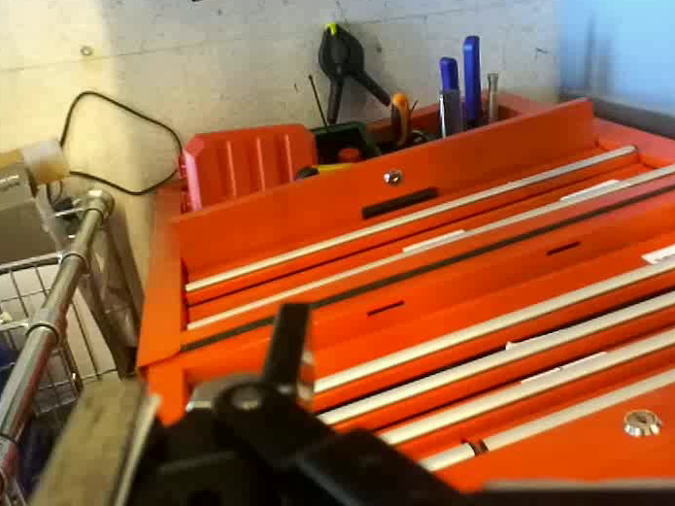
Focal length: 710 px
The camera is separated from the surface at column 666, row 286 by 57.2cm.
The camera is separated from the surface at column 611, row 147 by 87.0cm.
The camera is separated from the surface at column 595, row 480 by 36.9cm.
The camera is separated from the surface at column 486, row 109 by 121.3cm.
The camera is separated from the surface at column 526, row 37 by 127.4cm.
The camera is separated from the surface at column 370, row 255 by 76.1cm.
